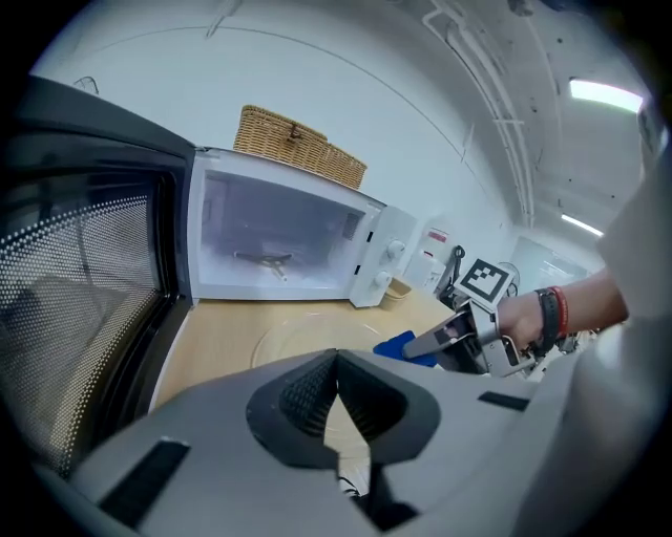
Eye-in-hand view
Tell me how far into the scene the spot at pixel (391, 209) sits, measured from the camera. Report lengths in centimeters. roughly 30.5 cm
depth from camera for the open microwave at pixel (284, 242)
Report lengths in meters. roughly 0.518 m
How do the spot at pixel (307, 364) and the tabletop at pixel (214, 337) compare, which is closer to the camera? the spot at pixel (307, 364)
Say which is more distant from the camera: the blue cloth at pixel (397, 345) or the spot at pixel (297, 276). the spot at pixel (297, 276)
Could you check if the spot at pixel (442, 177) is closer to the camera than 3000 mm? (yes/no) yes
